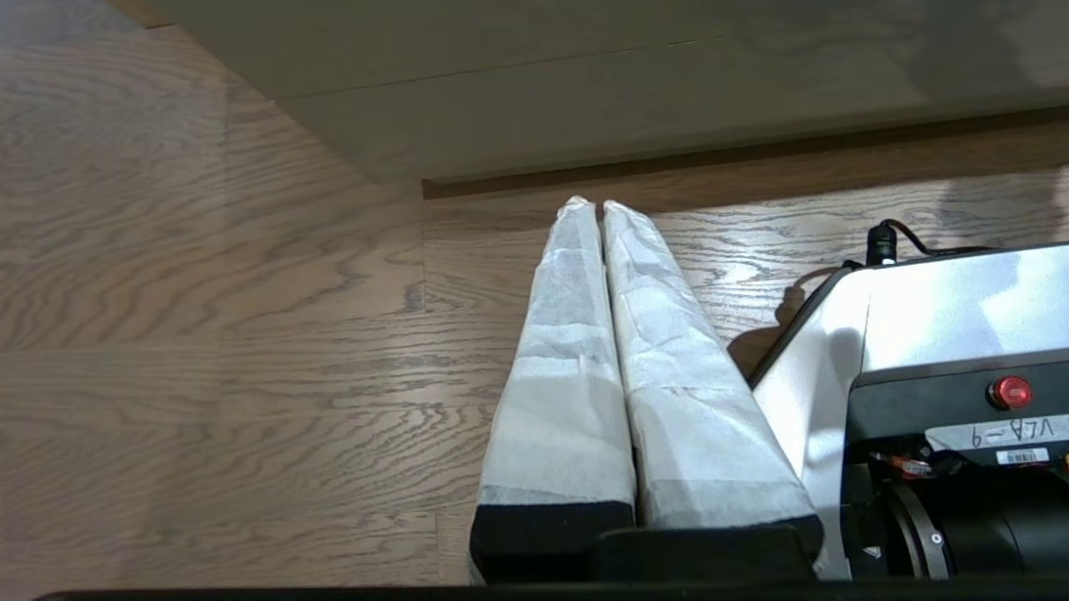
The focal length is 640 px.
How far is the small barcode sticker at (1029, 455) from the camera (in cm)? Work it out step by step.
True size ≈ 4.3 cm
Edge pixels: (997, 458), (1048, 454)
Apparent size = √((1048 - 997)² + (458 - 454)²) = 51 px
Distance from the camera = focal length × true size / apparent size = 640 × 4.3 / 51 = 54.0 cm
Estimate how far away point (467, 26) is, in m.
0.486
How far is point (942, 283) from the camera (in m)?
0.578
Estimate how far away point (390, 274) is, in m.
0.914
